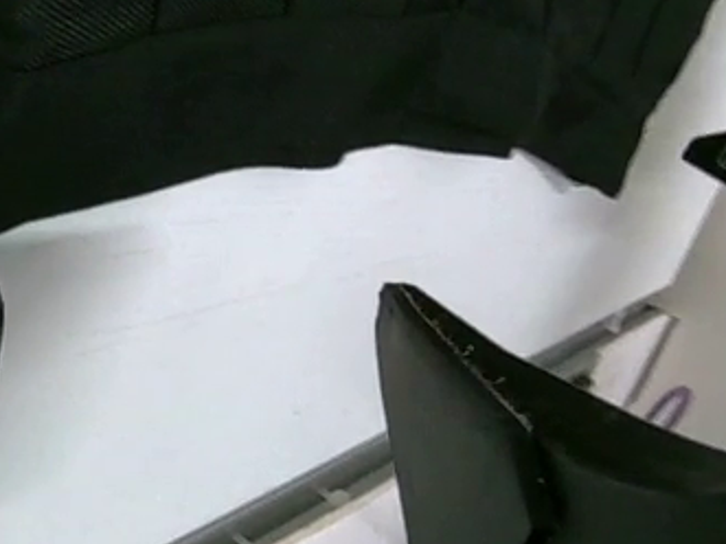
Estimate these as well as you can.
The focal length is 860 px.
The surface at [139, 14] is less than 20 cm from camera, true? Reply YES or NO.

YES

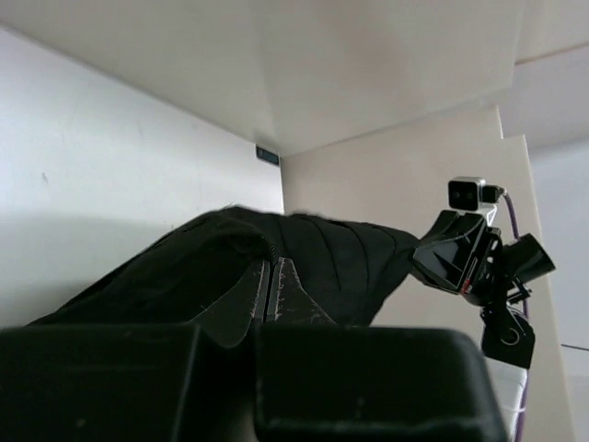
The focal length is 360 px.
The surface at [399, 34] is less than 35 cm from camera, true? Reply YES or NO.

NO

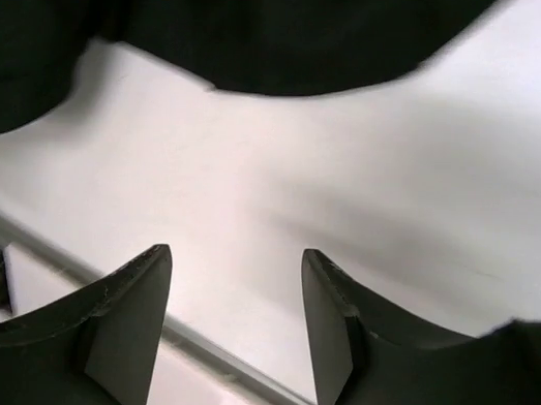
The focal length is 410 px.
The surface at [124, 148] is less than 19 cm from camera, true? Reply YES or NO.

NO

